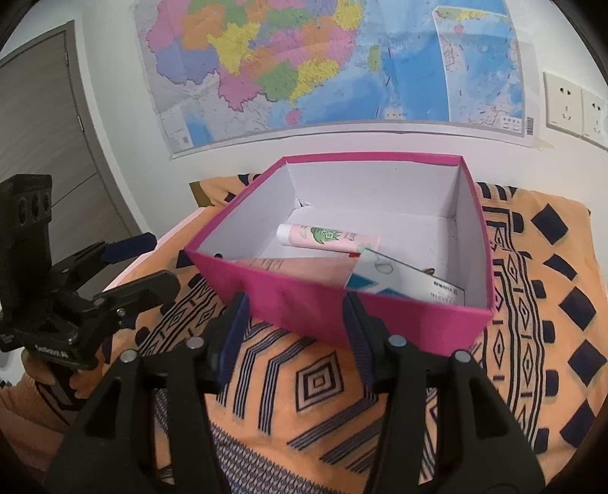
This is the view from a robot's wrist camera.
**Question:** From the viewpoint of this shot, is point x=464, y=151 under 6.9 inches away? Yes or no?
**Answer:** no

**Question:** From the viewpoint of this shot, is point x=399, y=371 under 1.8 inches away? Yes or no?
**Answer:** no

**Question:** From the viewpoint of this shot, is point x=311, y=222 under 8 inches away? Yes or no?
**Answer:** no

